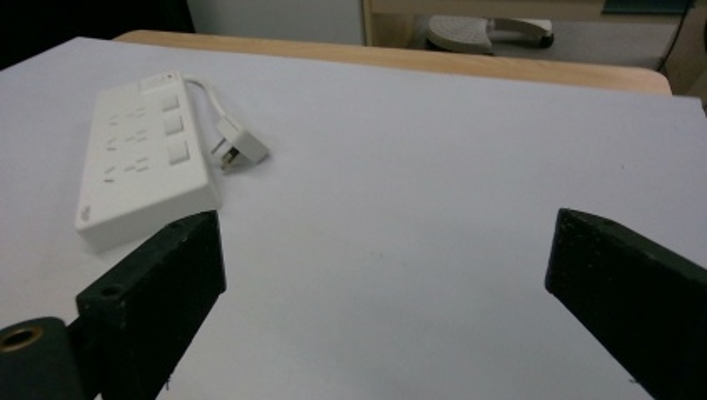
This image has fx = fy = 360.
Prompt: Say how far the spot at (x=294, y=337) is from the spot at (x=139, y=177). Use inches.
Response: 6

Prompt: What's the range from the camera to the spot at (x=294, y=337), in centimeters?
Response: 18

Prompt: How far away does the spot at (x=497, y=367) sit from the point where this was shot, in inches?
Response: 6

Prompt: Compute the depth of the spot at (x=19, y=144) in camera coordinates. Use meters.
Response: 0.36

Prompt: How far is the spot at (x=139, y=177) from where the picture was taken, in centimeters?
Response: 25

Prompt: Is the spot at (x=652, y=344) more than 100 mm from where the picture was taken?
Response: No.

